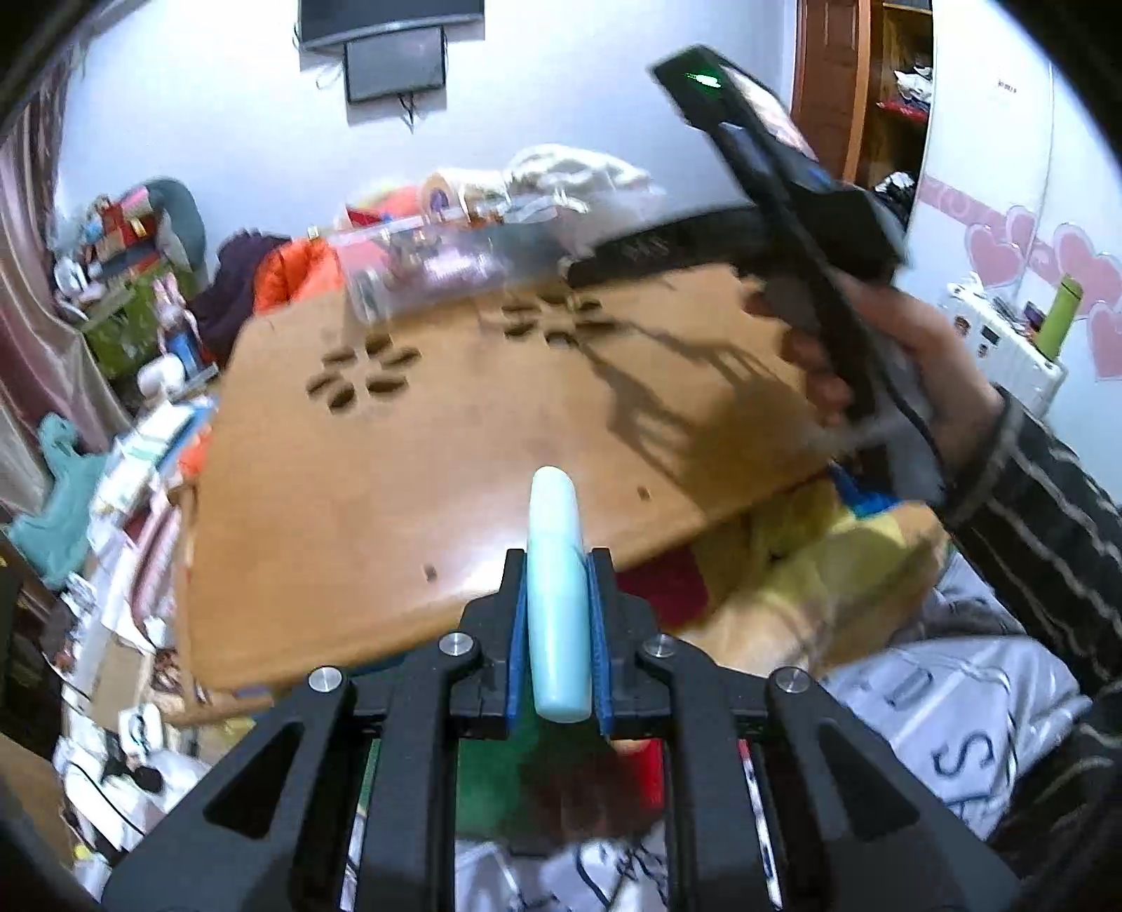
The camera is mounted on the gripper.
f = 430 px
**Question:** Compare the depth of the cloth at pixel (x=224, y=305) and the pale green tube at pixel (x=559, y=621). Which is farther?
**Answer:** the cloth

**Question:** Using depth, how far is the pale green tube at pixel (x=559, y=621) from the cloth at pixel (x=224, y=305)? No need to be exact.
**Answer:** 43 inches

**Question:** width check, the pale green tube at pixel (x=559, y=621) vs 1.2 inches: is it wider
**Answer:** no

